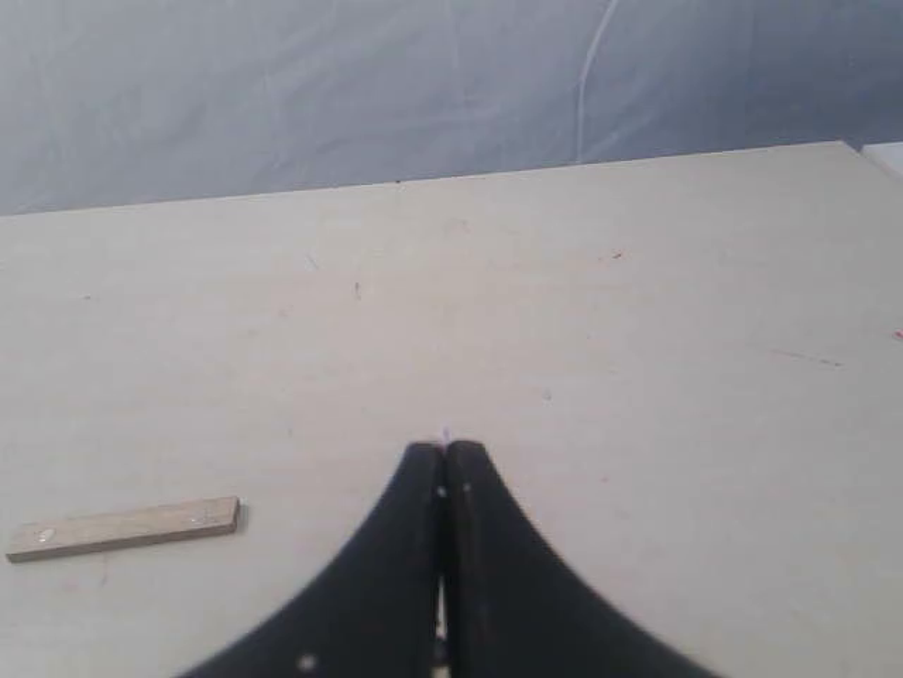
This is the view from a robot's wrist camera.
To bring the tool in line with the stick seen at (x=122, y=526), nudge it left.
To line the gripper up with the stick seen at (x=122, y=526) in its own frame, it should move 16.2cm left and 15.3cm down.
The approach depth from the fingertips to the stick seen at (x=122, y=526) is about 19.4cm.
